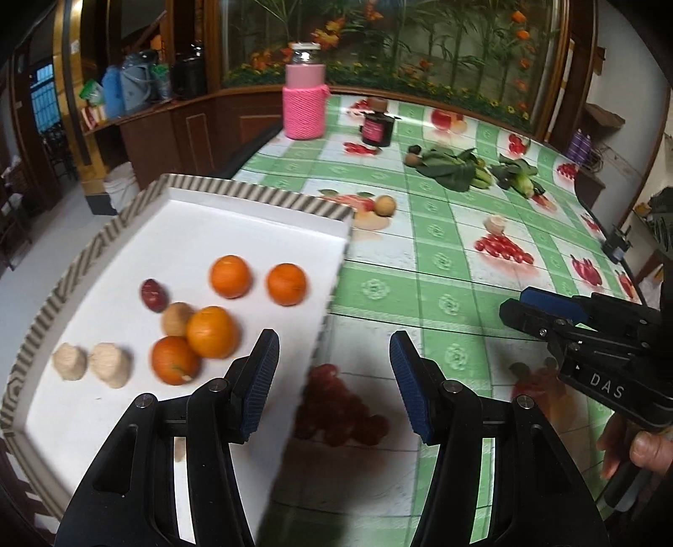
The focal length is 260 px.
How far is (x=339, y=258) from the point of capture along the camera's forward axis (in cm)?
22.8

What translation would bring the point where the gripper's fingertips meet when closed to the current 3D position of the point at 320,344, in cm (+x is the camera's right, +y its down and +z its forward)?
(-0.9, 1.4, 4.6)

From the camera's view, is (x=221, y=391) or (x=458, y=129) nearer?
(x=221, y=391)

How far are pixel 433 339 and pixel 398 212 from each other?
0.161 meters

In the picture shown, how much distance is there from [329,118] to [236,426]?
0.598m

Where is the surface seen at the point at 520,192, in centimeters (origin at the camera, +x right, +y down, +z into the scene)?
(35.8, -15.8, 38.4)

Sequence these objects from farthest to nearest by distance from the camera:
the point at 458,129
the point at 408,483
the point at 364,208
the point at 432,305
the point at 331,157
the point at 458,129 > the point at 331,157 > the point at 364,208 > the point at 432,305 > the point at 408,483

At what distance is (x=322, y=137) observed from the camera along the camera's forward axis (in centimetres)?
44.3

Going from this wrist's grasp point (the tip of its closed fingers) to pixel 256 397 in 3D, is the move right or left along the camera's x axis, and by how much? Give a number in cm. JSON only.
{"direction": "left", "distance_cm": 2.6}

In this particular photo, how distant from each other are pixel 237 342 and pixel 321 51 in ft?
4.335

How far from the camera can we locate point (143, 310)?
0.166m

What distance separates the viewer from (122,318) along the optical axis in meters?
0.156

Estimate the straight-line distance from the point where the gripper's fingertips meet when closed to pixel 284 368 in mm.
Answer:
48

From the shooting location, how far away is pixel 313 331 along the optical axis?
0.584 ft

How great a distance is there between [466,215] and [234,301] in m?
0.293

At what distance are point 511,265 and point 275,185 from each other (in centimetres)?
30.6

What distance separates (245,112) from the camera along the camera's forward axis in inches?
42.28

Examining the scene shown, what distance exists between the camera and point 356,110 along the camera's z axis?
1.663 ft

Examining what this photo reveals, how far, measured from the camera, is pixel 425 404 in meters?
0.071

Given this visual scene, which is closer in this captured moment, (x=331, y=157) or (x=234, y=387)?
(x=234, y=387)

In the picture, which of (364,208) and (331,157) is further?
(331,157)

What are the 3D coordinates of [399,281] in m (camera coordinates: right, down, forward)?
(0.058, 0.005, 0.222)

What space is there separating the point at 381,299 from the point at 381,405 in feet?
0.284

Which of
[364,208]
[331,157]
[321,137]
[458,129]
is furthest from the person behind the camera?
[458,129]

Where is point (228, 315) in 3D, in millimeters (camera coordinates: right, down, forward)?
(-66, 25, 153)

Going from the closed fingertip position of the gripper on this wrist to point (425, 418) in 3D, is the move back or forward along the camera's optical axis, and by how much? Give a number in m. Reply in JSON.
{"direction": "back", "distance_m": 0.063}

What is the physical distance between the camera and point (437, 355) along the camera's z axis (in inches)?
6.89
